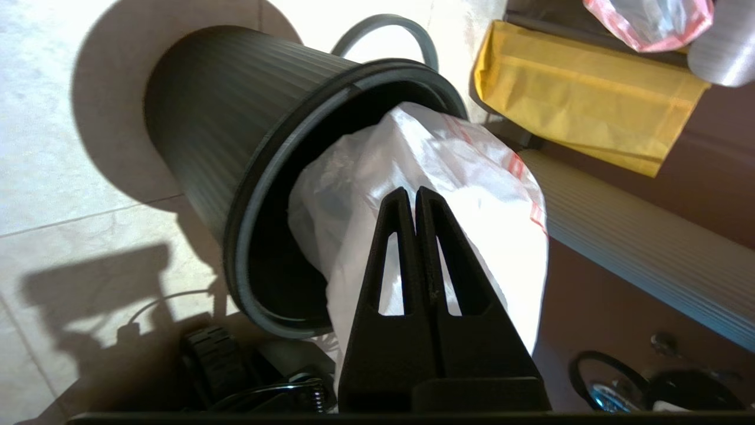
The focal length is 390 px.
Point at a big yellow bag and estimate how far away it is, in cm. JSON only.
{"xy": [604, 101], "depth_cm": 63.9}
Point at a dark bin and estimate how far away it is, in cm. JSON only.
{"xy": [255, 99], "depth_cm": 28.0}
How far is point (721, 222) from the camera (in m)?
0.812
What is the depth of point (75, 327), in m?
0.496
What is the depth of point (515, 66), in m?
0.724
